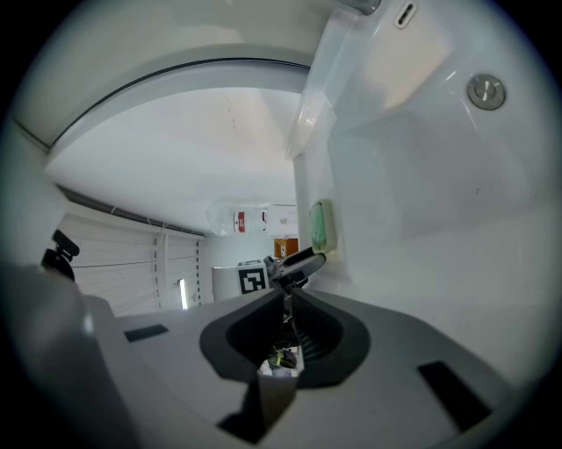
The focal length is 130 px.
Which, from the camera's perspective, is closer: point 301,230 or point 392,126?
point 392,126

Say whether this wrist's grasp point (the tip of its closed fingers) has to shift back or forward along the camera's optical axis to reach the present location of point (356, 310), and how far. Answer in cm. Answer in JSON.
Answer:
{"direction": "back", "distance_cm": 4.2}

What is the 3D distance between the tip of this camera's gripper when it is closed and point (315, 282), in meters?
0.256

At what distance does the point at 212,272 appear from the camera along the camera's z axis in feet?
12.866

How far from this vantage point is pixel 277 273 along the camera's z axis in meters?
0.264

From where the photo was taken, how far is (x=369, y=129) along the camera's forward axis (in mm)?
219

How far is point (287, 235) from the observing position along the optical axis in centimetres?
130.5

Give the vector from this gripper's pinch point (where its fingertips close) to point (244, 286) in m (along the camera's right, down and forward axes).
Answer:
(-0.072, 0.072, 0.135)

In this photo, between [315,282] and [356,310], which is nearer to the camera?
[356,310]

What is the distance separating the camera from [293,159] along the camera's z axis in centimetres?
47.4

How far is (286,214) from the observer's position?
1260mm

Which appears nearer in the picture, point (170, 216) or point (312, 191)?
point (312, 191)

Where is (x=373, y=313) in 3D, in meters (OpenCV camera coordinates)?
(0.051, 0.051, 0.058)

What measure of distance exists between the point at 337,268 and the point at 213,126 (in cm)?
53.6

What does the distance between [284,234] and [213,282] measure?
4.111 metres

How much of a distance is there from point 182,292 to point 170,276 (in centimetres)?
45.9

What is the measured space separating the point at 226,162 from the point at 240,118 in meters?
0.266

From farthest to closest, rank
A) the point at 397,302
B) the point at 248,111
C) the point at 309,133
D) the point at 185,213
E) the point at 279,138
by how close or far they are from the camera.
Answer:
the point at 185,213
the point at 279,138
the point at 309,133
the point at 248,111
the point at 397,302

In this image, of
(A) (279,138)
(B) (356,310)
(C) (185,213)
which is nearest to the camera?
(B) (356,310)

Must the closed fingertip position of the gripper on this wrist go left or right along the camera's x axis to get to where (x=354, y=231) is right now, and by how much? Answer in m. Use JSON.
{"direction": "right", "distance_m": 0.138}

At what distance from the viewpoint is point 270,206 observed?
4.157 ft

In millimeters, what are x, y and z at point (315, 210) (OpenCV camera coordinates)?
(72, -32, 295)

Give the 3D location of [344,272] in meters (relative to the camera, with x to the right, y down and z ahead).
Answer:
(0.116, 0.093, 0.231)

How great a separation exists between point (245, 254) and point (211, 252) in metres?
1.185

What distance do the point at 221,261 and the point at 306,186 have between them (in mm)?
4219

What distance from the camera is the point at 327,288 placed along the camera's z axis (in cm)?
27.6

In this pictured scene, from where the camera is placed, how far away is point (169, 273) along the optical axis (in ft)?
7.413
